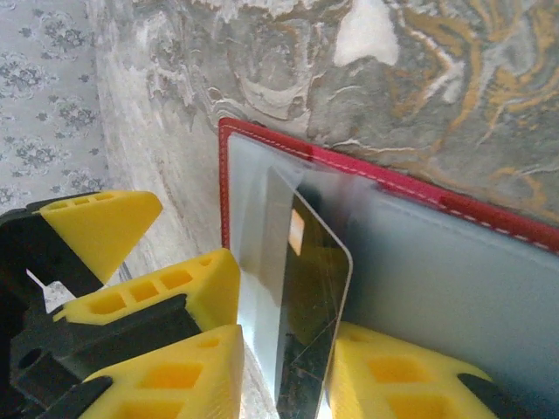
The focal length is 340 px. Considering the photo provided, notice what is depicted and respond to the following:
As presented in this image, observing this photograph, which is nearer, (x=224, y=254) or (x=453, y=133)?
(x=453, y=133)

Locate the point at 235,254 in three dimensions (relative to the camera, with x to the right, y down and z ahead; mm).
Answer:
(-21, 21, 158)

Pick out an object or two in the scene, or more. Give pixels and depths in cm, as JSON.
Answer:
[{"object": "black credit card", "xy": [314, 298], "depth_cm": 9.3}]

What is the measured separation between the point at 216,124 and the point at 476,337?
0.457 ft

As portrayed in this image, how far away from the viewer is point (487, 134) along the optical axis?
64 millimetres

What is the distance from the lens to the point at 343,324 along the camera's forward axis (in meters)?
0.088

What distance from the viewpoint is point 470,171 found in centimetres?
6.8

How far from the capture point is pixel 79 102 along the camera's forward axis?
1.753 feet

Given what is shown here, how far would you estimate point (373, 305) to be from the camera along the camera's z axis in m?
0.087

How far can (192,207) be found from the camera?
0.717 feet

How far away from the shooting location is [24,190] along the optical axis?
0.532 m

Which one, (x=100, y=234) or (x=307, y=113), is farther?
(x=100, y=234)

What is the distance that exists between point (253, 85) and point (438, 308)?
0.101 m

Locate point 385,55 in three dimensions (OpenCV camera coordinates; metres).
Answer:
(0.025, -0.036, 0.080)

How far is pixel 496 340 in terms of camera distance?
0.063 metres

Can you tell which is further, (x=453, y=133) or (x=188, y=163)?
(x=188, y=163)
